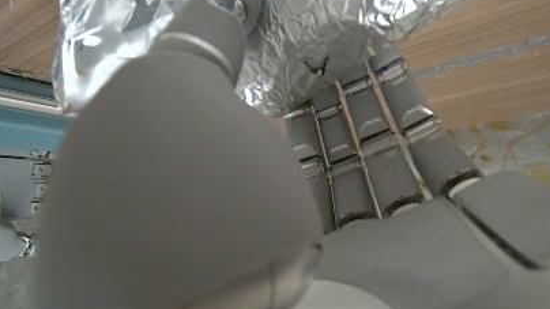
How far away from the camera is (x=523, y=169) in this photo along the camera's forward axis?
42.7 cm

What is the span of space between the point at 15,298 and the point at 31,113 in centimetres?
58.4

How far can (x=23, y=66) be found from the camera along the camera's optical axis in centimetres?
29.2

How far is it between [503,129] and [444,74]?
251 mm

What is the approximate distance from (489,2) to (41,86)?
1.312ft

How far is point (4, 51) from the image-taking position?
272 millimetres

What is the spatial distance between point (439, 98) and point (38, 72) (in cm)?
44.0

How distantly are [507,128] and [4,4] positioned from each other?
2.028 feet

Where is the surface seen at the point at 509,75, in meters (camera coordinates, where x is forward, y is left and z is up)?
(0.322, -0.279, 0.086)

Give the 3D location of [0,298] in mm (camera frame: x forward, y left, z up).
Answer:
(690, 530, -260)

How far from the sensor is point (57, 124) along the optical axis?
1.048 ft

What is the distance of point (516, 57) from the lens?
28.3cm

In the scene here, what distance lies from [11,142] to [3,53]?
85mm

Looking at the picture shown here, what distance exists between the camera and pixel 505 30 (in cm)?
24.1

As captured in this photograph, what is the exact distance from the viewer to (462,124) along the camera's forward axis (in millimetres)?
486

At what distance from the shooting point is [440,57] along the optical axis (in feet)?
0.927

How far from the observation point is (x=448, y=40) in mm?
255

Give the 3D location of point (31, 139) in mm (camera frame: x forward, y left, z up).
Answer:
(322, 225, 14)
